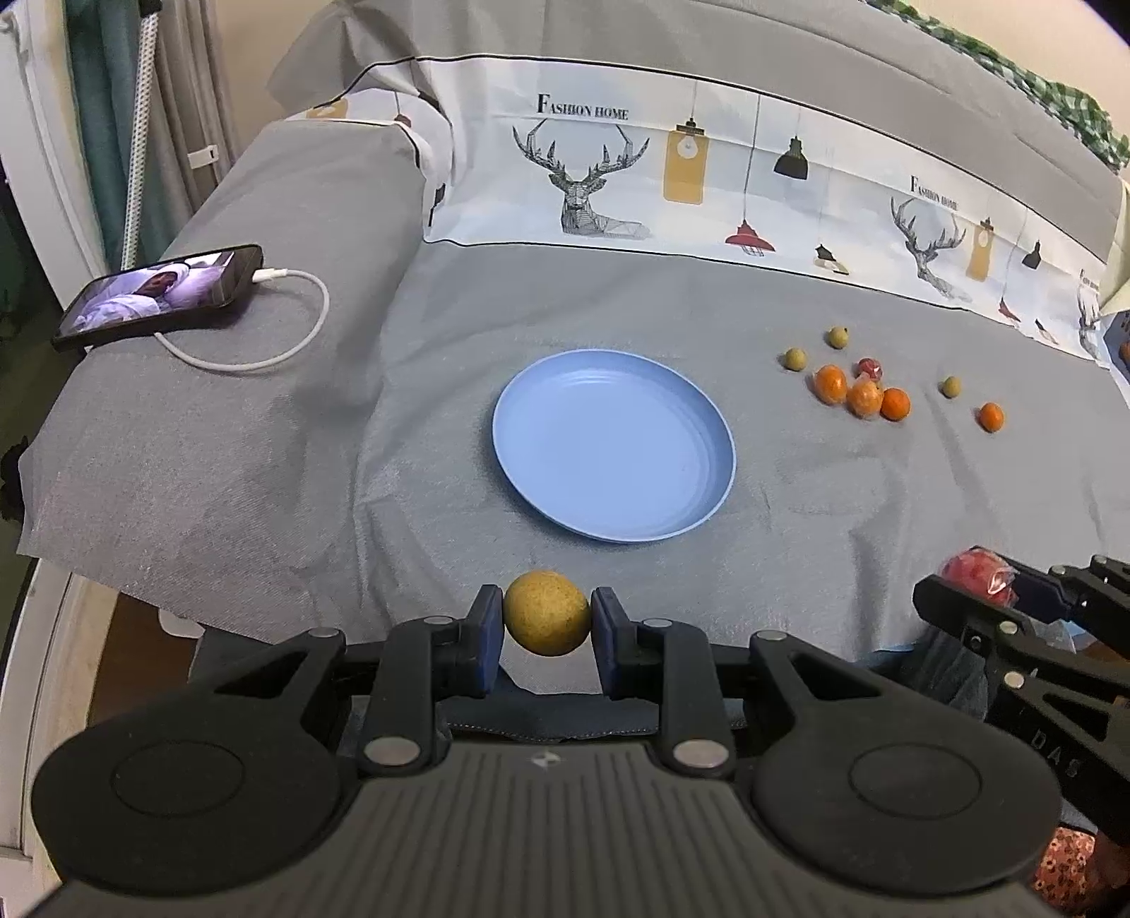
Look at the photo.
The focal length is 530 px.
(1) Teleop here, how wide is the empty blue plate at x=613, y=445 so I can set the jaws in centimeters? Roughly is fine. Format: JSON
Solution: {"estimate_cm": 20}
(2) What is the depth value of the printed deer-pattern sheet at x=707, y=184 in centimeters? Roughly is fine. Format: JSON
Solution: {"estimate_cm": 67}
(3) When you look at this photo, can you tell me which of the two, the empty blue plate at x=613, y=445 or the phone at x=159, y=291, is positioned farther away from the camera that took it? Format: JSON
Solution: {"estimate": "empty blue plate"}
(4) What's the distance to the round yellow fruit at x=548, y=613 from the camera position in centimeters? Roughly is fine. Format: JSON
Solution: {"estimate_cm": 13}
